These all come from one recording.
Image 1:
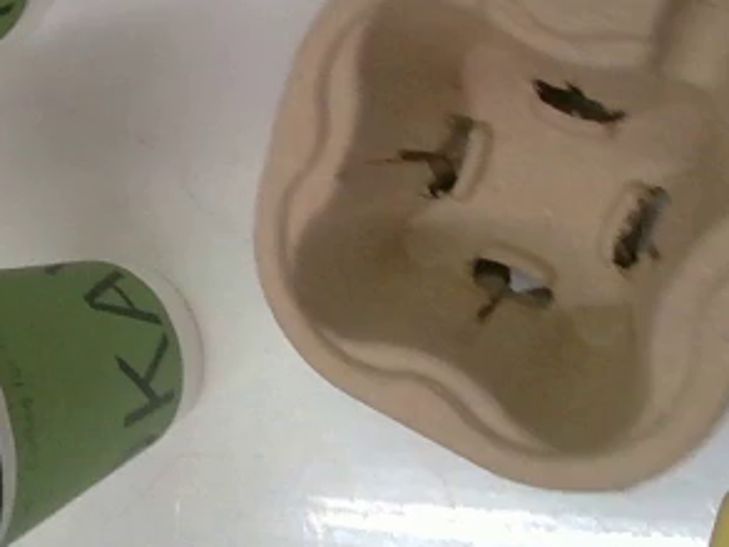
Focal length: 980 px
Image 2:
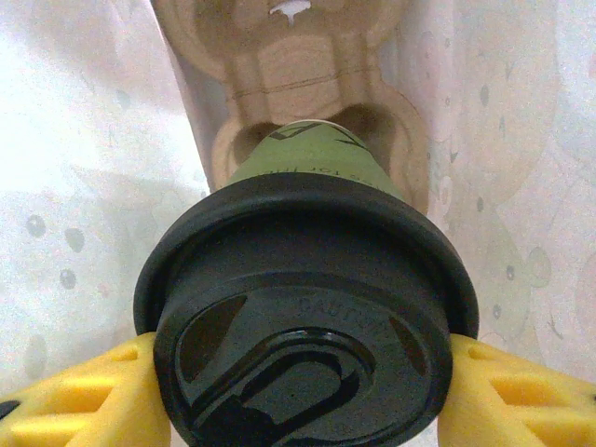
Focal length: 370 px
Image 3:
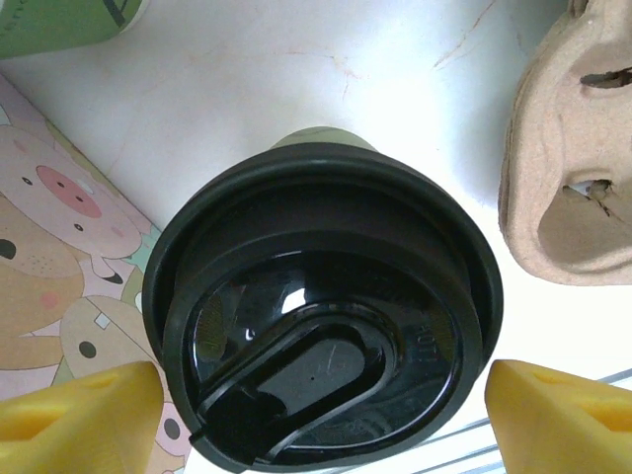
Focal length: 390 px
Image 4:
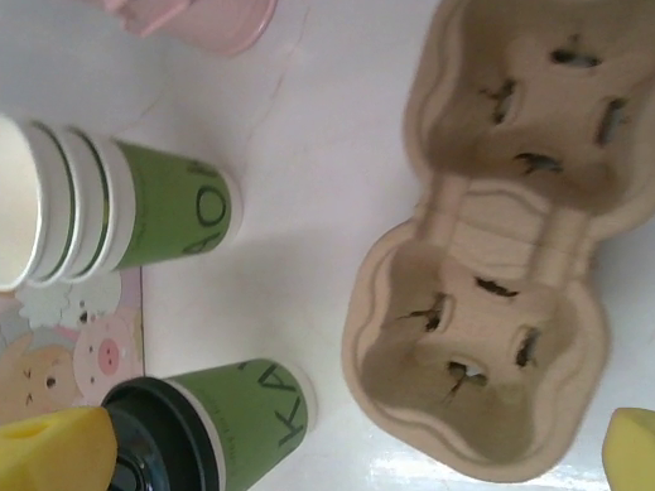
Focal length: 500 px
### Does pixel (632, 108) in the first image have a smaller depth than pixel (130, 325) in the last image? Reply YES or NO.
YES

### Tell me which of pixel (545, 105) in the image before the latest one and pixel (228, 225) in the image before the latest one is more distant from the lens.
Pixel (545, 105) in the image before the latest one

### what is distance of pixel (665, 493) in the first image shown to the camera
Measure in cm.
About 26.4 cm

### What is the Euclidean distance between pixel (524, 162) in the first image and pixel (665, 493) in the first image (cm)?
About 9.3 cm

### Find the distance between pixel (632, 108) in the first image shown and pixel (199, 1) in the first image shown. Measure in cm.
About 14.2 cm

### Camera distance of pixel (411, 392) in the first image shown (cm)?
About 22.0 cm

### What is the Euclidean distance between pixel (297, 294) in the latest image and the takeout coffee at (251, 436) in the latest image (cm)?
About 9.9 cm

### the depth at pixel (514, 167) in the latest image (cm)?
About 22.5 cm

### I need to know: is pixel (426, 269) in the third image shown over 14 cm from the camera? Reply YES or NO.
NO

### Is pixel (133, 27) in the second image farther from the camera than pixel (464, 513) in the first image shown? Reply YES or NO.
NO

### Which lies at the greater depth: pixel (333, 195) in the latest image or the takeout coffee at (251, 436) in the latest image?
Pixel (333, 195) in the latest image

